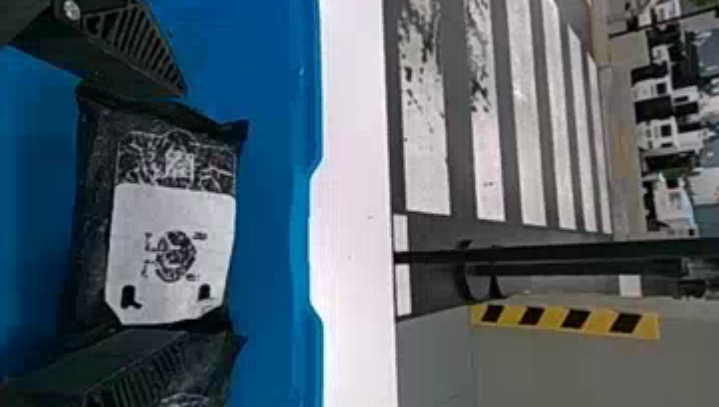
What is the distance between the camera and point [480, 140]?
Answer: 2.57 m.
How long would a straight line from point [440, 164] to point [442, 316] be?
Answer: 0.73 m.
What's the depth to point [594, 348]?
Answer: 1.86 m.
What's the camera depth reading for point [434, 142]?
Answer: 2.13 m.
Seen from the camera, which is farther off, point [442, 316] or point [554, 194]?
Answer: Point [554, 194].
